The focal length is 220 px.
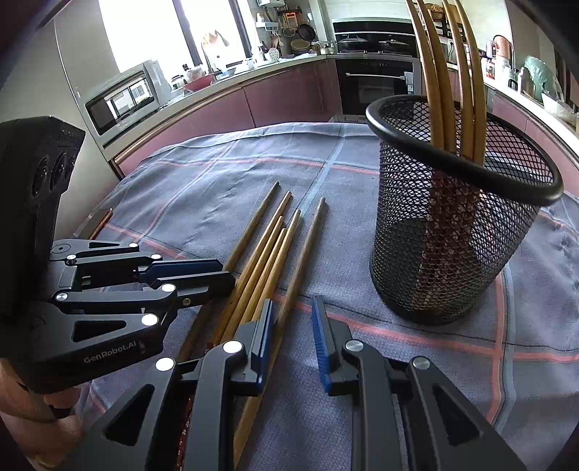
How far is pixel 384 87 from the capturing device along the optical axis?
157.8 cm

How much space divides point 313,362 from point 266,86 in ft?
4.529

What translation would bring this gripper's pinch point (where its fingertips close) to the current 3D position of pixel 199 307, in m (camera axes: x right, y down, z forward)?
(-0.066, 0.003, 0.016)

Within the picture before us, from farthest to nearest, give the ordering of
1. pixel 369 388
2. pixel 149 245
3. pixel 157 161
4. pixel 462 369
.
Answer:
pixel 157 161, pixel 149 245, pixel 462 369, pixel 369 388

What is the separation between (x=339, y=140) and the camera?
25.1 centimetres

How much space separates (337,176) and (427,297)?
15.2cm

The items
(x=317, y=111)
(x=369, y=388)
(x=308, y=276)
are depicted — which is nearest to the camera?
(x=369, y=388)

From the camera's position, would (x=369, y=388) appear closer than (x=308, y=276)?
Yes

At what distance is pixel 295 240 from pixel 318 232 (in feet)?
0.060

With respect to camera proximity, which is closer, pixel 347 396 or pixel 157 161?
pixel 347 396

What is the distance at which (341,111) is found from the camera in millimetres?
1999

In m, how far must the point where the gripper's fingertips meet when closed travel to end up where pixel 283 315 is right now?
0.006

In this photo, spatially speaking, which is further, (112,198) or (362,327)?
(112,198)

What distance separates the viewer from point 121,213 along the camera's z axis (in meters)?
0.278

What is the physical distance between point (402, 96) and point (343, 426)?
168 millimetres

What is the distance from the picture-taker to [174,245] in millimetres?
194

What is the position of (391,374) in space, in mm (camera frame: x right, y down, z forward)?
(37, 45, 66)

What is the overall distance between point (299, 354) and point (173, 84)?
1.645m

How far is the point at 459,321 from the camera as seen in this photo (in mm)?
98

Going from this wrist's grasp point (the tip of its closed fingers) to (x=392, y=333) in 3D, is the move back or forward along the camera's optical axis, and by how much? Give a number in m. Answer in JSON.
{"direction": "back", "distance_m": 0.021}

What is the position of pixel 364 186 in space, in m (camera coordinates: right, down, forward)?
(0.068, -0.060, 0.190)

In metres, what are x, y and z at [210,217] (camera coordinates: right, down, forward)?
(-0.079, -0.033, 0.207)

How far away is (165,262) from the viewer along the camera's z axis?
129 mm

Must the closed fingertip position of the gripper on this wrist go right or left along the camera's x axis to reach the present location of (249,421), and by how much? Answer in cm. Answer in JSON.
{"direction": "left", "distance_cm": 2.3}

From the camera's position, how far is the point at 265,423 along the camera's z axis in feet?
0.296

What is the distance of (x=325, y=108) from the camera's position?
1.864 metres

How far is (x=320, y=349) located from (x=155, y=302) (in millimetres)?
79
